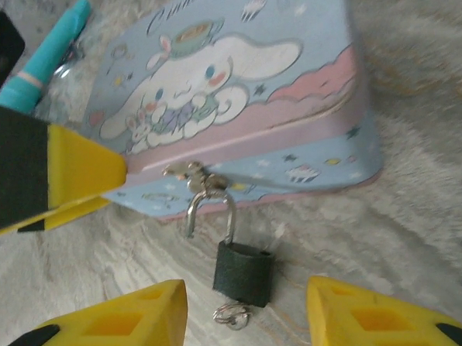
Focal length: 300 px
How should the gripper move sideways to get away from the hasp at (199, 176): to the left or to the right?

Right

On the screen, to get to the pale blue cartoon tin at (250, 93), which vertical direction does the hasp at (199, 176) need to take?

Up

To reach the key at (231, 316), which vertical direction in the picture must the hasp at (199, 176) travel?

Down

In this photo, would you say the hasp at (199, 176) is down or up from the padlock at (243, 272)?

Up

